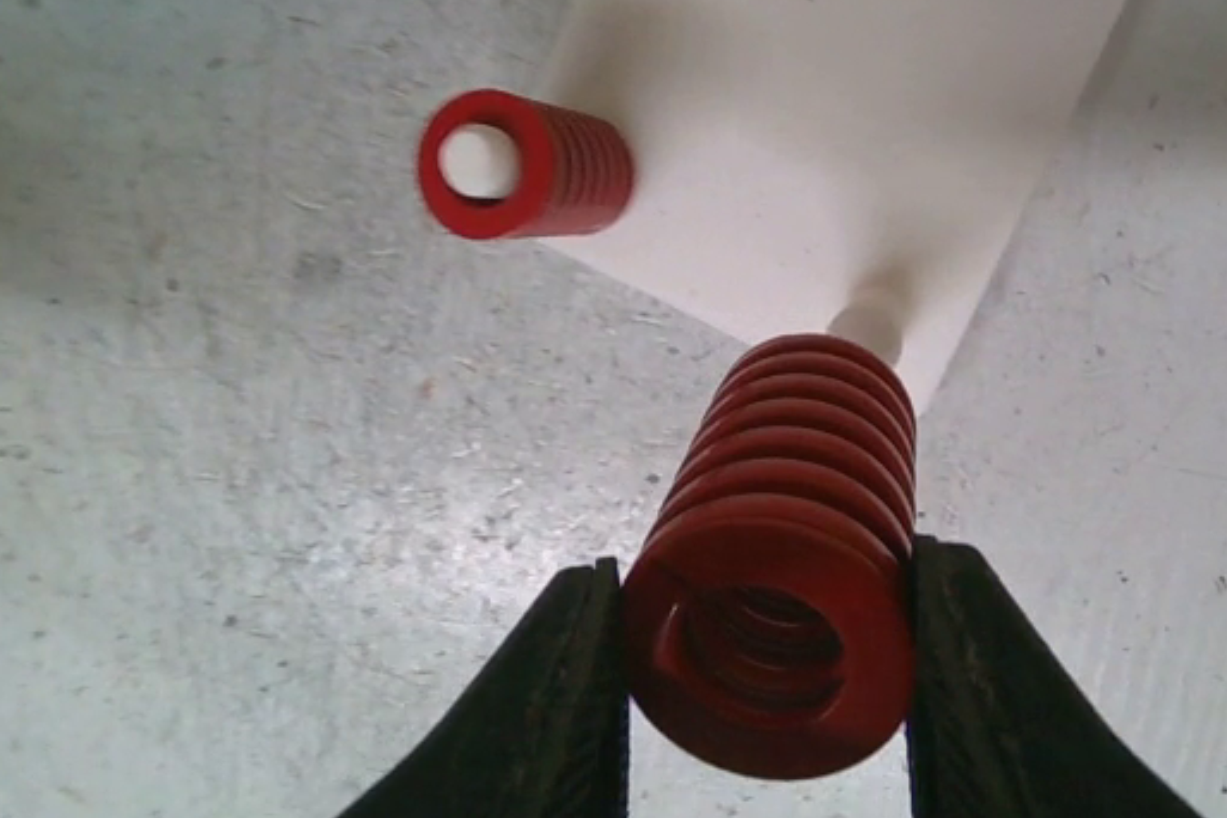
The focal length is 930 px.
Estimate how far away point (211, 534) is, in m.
0.27
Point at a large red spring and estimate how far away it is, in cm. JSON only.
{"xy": [766, 582], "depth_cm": 8.9}
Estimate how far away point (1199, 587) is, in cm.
22.3
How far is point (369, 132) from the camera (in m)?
0.26
